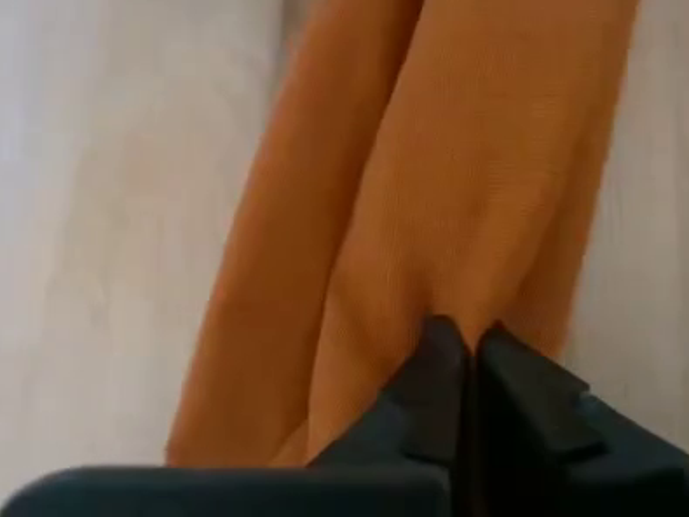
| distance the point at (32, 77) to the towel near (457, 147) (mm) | 115 |
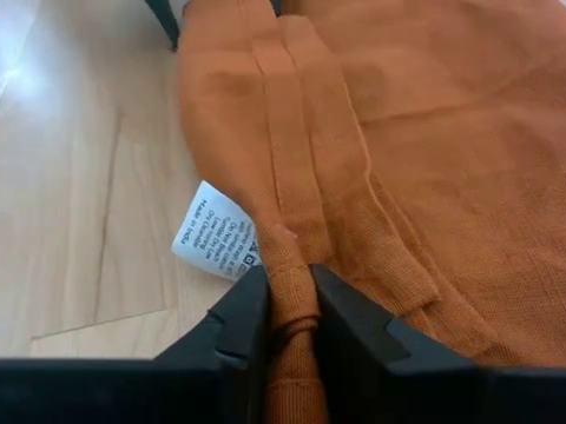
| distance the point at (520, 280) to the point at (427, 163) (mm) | 50 |
